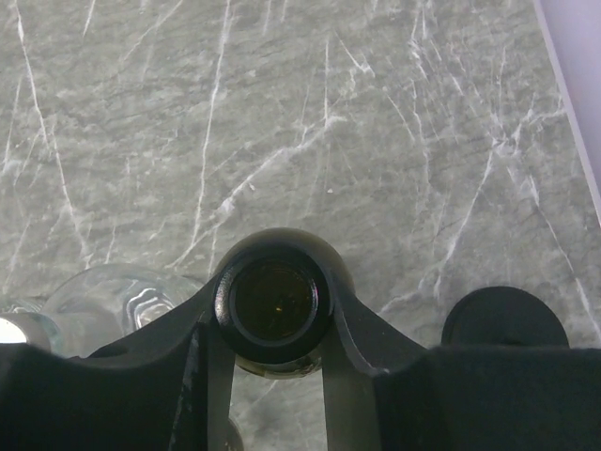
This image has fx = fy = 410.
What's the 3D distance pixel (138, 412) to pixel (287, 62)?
Approx. 16.7 inches.
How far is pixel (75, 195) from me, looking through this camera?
Approx. 15.5 inches.
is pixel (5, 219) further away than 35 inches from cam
No.
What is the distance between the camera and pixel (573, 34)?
Approx. 17.8 inches.
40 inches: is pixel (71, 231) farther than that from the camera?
No.
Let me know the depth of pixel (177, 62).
Approx. 16.8 inches.
